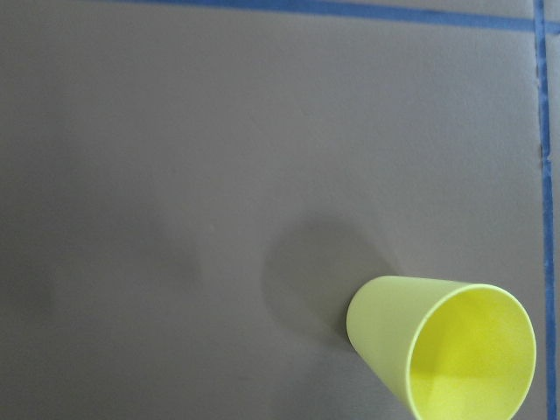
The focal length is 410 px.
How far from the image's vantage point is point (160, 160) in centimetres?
22.9

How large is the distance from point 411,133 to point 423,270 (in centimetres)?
9.5

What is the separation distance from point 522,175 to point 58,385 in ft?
1.102

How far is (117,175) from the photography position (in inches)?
8.75

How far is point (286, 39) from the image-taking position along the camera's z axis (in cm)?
25.0

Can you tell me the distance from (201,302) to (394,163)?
0.154 metres

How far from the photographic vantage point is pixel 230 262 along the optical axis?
0.242 meters

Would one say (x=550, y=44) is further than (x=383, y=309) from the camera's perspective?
Yes

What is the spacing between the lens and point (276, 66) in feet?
0.816

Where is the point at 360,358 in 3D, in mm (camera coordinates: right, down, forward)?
(52, 96, 268)

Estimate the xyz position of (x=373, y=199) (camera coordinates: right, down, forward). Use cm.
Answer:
(6.1, -0.9, 26.9)

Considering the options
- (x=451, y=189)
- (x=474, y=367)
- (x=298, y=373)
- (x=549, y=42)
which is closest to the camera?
(x=474, y=367)

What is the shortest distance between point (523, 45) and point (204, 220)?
10.63 inches

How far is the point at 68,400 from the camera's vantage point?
0.216 meters

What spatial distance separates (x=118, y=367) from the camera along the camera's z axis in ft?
0.734

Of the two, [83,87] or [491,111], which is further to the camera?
[491,111]

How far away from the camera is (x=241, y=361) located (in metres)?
0.244

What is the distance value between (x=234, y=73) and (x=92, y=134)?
0.286ft

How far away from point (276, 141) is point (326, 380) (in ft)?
0.509

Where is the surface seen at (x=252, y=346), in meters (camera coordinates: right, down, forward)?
(-0.017, 0.081, 0.246)

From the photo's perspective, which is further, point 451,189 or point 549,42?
point 549,42

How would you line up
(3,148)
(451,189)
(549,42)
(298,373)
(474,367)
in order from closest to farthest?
(3,148), (474,367), (298,373), (451,189), (549,42)

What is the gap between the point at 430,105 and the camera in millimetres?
282
